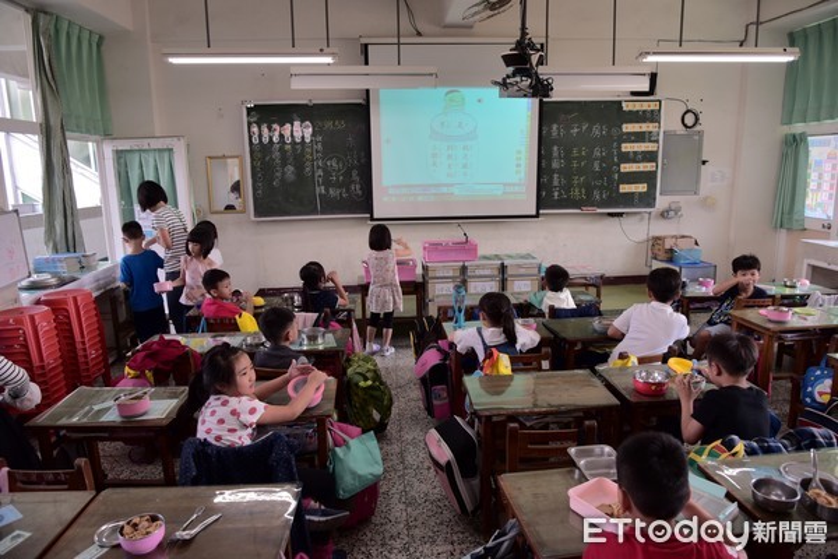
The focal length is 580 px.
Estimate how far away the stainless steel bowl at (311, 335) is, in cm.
342.8
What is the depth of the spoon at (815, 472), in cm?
170.4
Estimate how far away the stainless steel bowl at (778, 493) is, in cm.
167.7
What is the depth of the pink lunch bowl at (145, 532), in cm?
150.9
